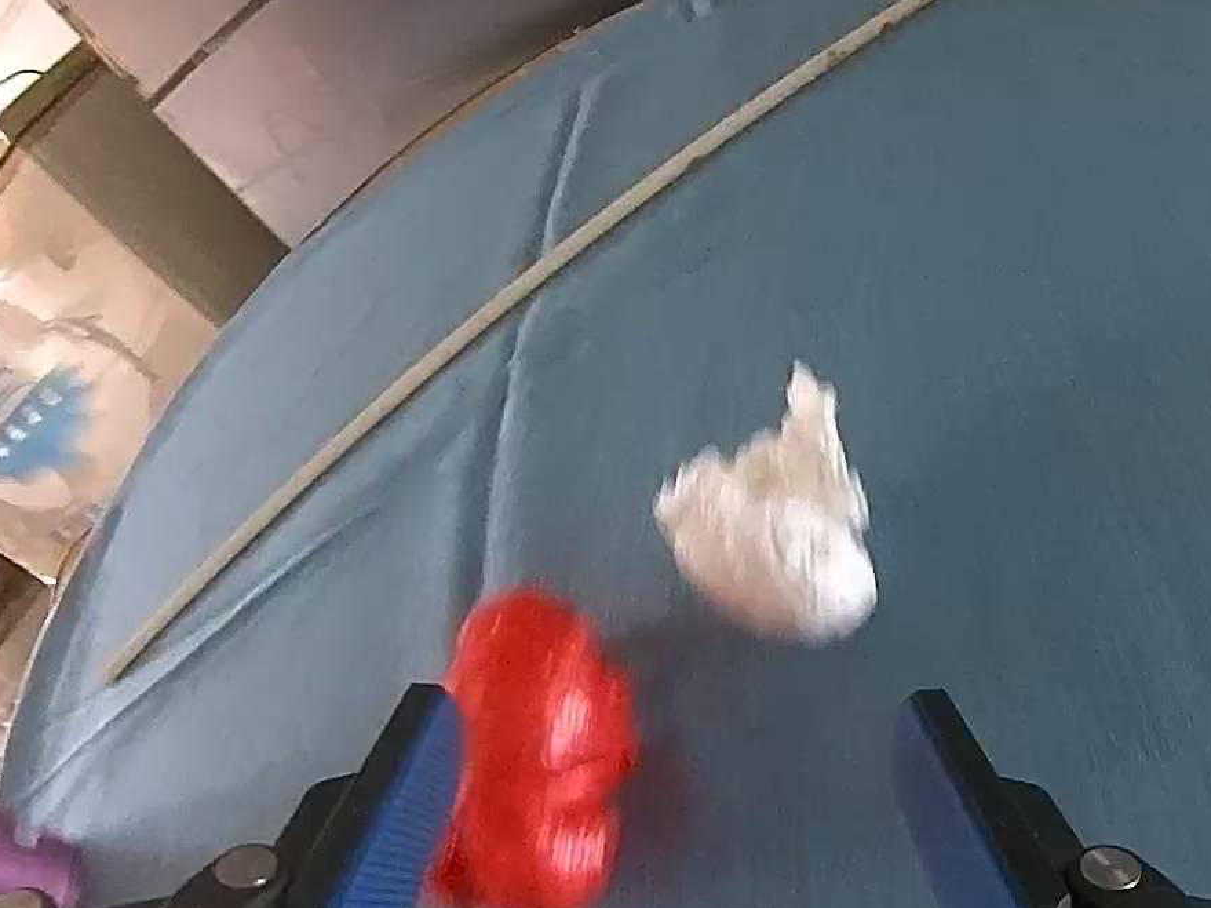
Viewed upside down, would the white ball at (x=773, y=532) look higher in the photo than the red wad at (x=542, y=773)?
Answer: no
In the camera's view, should the gripper head right or left to get from the red wad at (x=542, y=773) to the white ball at (x=773, y=532)?
Answer: right
If I'm facing the camera, should I look to my right or left of the red wad at (x=542, y=773) to find the white ball at (x=773, y=532)?
Answer: left
If the camera swivels sideways, in which direction, right or left, does the cloth at (x=1207, y=332) get centred before it is lost?
Answer: right
